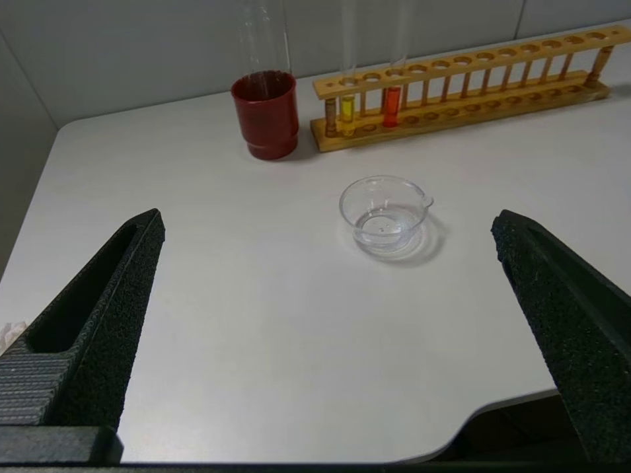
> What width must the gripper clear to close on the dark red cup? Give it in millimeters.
72 mm
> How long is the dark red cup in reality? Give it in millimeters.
112 mm
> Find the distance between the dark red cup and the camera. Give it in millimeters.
549 mm
